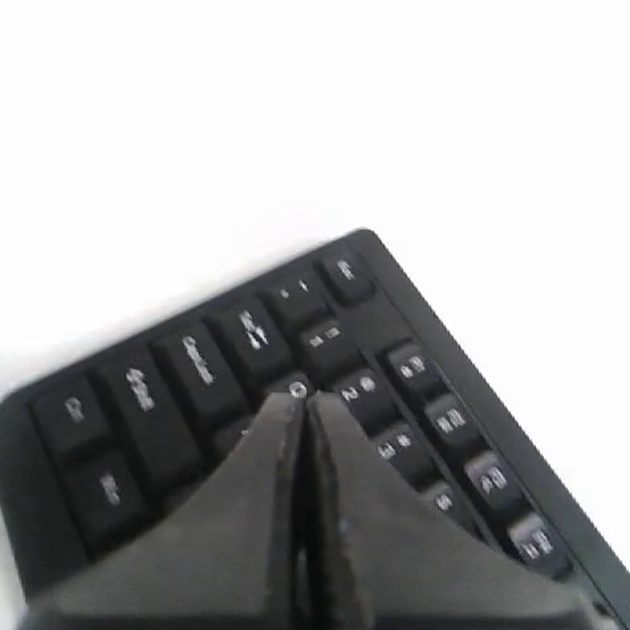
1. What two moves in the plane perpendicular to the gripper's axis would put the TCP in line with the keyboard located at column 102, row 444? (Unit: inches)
2.2 to the left and 1.2 down
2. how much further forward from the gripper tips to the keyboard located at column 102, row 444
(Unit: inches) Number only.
2.3
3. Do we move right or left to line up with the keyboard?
left
